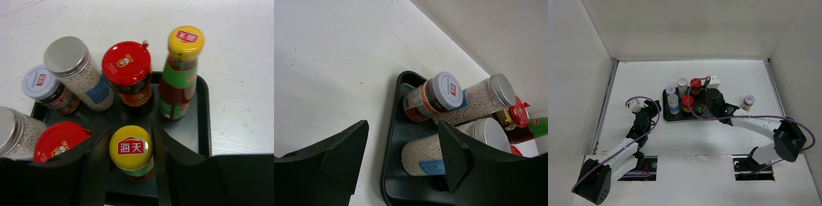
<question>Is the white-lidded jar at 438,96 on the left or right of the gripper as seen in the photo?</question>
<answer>Right, judging by the image.</answer>
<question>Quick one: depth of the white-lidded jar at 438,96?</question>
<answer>About 247 mm from the camera.</answer>
